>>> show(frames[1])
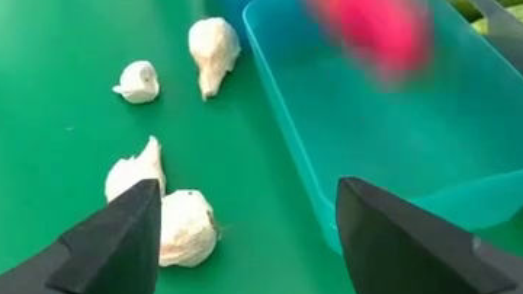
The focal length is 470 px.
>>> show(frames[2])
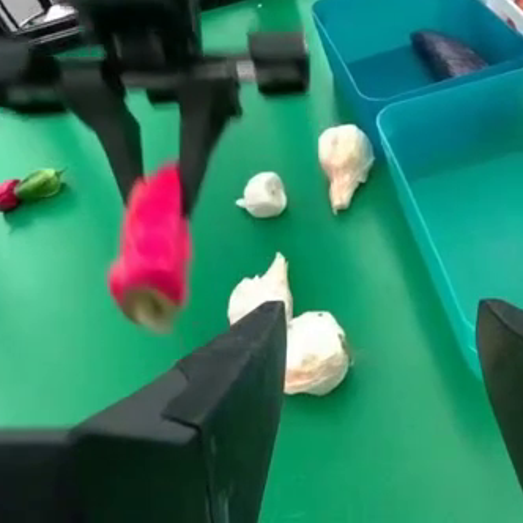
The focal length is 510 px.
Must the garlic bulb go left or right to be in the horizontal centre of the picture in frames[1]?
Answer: right
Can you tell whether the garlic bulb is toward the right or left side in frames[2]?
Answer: right
